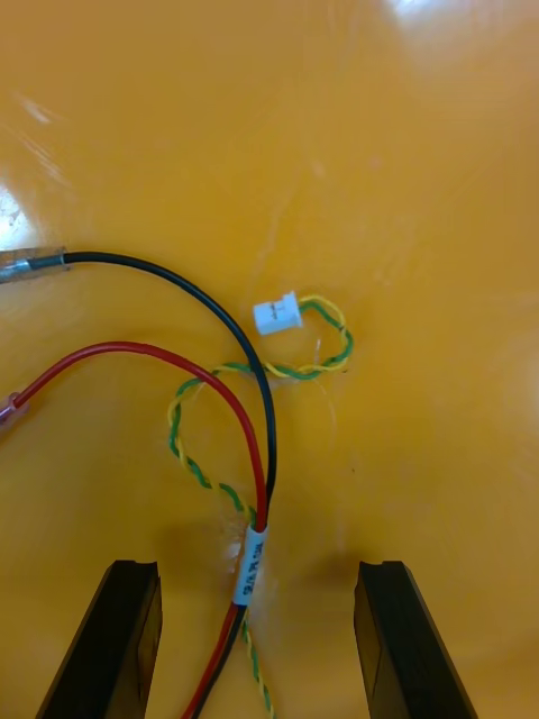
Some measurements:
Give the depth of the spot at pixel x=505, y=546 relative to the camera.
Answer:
~104 mm
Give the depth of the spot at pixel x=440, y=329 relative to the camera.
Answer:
~88 mm
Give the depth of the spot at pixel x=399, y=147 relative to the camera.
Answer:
~77 mm
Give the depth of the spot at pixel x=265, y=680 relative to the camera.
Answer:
~121 mm
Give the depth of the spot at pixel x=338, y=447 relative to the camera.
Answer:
~97 mm
